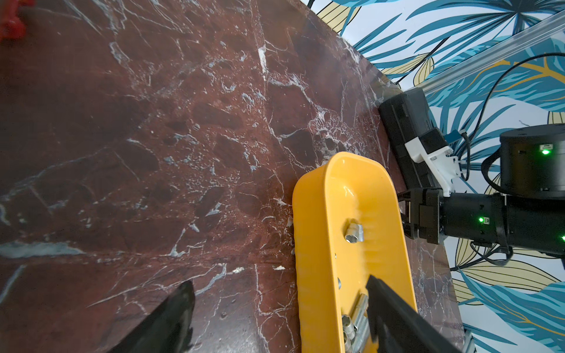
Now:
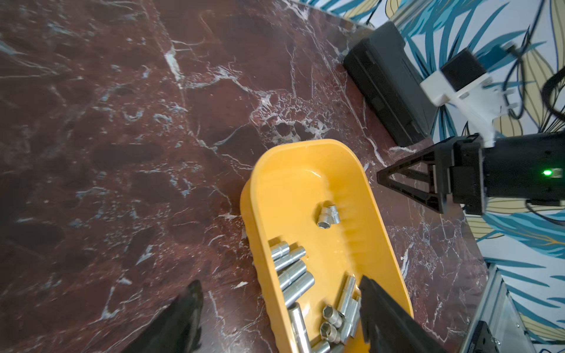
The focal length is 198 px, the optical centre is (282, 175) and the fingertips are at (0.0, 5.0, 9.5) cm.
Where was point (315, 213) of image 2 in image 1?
[344, 226]
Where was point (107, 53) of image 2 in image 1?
[219, 31]
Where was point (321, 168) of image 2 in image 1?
[356, 188]
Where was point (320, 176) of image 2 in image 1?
[353, 194]
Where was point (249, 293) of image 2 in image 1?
[285, 279]
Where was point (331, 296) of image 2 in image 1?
[346, 308]
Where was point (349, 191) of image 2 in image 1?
[377, 214]
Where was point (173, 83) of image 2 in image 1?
[260, 73]
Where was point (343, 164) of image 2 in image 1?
[378, 188]
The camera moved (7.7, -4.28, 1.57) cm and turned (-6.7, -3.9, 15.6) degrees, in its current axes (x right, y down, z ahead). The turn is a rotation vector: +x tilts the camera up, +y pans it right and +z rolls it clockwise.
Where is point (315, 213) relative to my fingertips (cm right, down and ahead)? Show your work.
Match in image 1: (344, 226)
Lens distortion: small
Without the rotation = (344, 226) rotated by (6.7, 3.9, -15.6) degrees = (366, 183)
Disparity in x = 366 - 315 = 51 px
Pixels from centre = 366 - 282 = 84 px
Depth = (focal length · move right - pixels from centre · move ahead) / disparity = (198 · 7.7 - 84 · 1.57) / 51 = (1524.6 - 131.88) / 51 = 1392.72 / 51 = 27.3 cm
Right of the camera ≈ 4.7 cm
Down from the camera ≈ 4.8 cm
Offset = (right, down, depth) - fingertips = (4.7, 4.8, 27.3) - (0.0, 5.0, 9.5) = (4.7, -0.2, 17.8) cm
If I closed now, would that point be between the fingertips? no
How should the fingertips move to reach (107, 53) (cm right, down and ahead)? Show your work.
Match in image 1: (219, 31)
Lens distortion: small
Without the rotation = (219, 31) rotated by (6.7, 3.9, -15.6) degrees = (187, 20)
Disparity in x = 187 - 107 = 80 px
Pixels from centre = 187 - 282 = -95 px
Depth = (focal length · move right - pixels from centre · move ahead) / disparity = (198 · 7.7 - (-95) · 1.57) / 80 = (1524.6 - (-149.15)) / 80 = 1673.75 / 80 = 20.9 cm
Right of the camera ≈ -18.5 cm
Down from the camera ≈ -12.1 cm
Offset = (right, down, depth) - fingertips = (-18.5, -12.1, 20.9) - (0.0, 5.0, 9.5) = (-18.5, -17.1, 11.4) cm
If I closed now, would that point be between the fingertips? no
